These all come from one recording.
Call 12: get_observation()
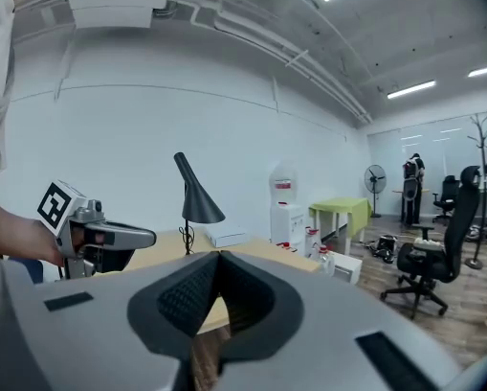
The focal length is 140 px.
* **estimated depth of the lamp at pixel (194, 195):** 46 centimetres.
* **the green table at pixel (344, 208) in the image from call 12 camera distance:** 179 centimetres.
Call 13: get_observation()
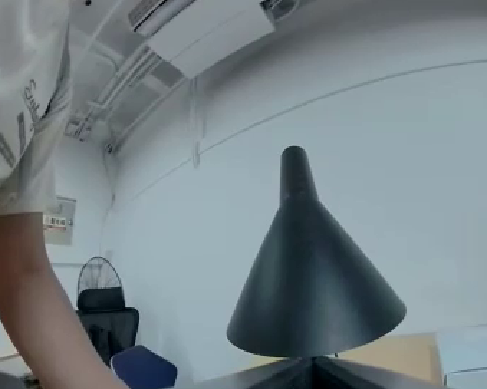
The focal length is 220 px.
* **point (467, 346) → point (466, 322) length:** 43 centimetres.
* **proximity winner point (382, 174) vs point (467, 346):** Point (467, 346).
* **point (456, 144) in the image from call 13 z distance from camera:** 73 centimetres.
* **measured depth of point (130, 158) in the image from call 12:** 97 centimetres.
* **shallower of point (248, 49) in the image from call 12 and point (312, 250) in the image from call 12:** Point (312, 250) in the image from call 12.
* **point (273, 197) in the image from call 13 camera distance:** 129 centimetres.
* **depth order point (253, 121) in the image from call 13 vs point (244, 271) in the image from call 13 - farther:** Point (253, 121) in the image from call 13.
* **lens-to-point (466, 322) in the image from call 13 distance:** 46 centimetres.
